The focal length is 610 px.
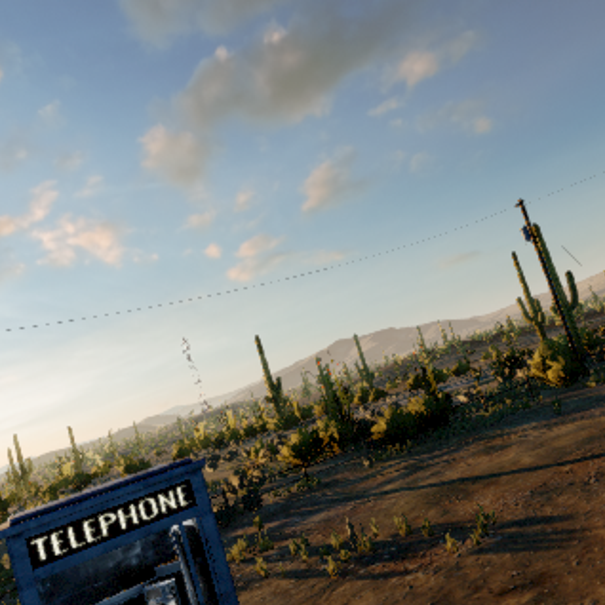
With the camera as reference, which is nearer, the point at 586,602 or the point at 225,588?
the point at 225,588

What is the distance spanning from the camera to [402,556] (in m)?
9.74

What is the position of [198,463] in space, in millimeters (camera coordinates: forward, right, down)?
(3730, -565, 950)

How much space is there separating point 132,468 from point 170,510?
70.7 metres

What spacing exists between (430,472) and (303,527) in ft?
12.2

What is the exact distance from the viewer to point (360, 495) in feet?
52.8

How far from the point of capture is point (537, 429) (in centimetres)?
1706

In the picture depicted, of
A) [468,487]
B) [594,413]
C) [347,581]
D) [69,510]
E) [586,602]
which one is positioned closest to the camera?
[69,510]

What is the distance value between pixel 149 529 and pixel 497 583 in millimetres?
5415

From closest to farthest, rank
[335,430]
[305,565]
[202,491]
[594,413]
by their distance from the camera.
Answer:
[202,491] → [305,565] → [594,413] → [335,430]

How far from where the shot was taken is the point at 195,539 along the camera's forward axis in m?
3.79

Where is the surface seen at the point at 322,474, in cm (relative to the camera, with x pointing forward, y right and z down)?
(2264, 92, 639)

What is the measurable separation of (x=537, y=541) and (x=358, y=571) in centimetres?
309

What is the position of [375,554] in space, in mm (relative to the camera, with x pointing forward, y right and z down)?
(10360, 1322, 4328)

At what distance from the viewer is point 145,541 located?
175 inches

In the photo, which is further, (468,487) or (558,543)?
(468,487)

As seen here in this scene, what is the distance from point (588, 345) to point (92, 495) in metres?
40.1

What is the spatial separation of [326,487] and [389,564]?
32.8 feet

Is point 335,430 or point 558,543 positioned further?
point 335,430

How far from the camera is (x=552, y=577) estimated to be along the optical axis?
6.85m

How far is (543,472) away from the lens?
11.8 metres

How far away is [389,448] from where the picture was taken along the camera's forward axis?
21.8 m

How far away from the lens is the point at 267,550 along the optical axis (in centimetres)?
1343
